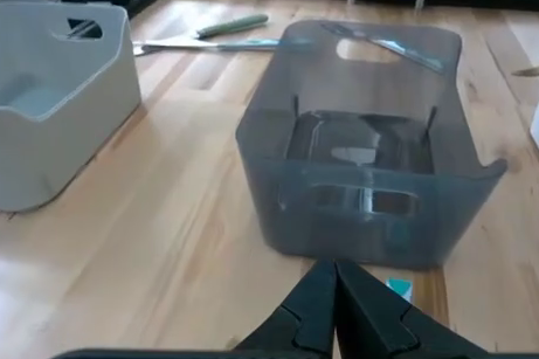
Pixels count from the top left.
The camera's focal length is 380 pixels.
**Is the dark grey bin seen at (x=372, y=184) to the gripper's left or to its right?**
right

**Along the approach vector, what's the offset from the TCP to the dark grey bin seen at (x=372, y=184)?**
about 8 centimeters

